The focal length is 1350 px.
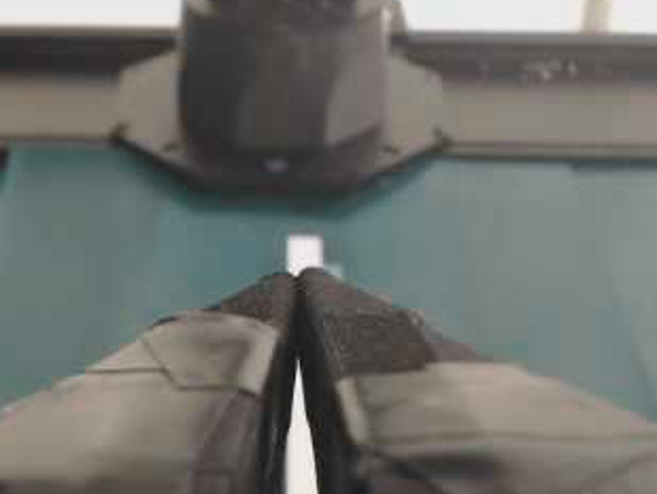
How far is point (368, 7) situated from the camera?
2.518 ft

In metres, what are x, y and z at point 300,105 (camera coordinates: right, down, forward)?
(-0.016, -0.080, 0.766)

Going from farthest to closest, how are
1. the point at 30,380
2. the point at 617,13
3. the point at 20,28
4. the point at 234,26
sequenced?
the point at 617,13 > the point at 20,28 > the point at 234,26 > the point at 30,380

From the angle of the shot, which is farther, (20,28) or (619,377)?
(20,28)

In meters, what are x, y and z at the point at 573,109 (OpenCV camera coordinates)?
(0.159, -0.089, 0.882)

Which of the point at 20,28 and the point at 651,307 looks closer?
the point at 651,307

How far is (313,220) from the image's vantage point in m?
0.744

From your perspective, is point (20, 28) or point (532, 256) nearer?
point (532, 256)

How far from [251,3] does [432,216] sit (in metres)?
0.154

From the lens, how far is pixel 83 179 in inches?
30.55

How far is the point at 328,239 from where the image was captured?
2.389 ft

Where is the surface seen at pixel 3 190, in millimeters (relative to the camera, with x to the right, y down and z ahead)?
(-186, -32, 770)

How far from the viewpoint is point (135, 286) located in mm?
681

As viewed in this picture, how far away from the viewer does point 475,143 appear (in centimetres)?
81.8

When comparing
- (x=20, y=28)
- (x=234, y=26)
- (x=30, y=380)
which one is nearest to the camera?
(x=30, y=380)

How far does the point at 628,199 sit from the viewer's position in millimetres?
779

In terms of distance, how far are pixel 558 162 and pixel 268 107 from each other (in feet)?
0.588

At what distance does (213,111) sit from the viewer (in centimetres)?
78.0

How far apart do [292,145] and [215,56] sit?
0.068 m

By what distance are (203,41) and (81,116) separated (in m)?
0.124

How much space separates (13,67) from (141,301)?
0.308m

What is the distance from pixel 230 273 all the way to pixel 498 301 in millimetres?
137

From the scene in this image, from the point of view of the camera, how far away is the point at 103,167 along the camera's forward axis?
790 millimetres
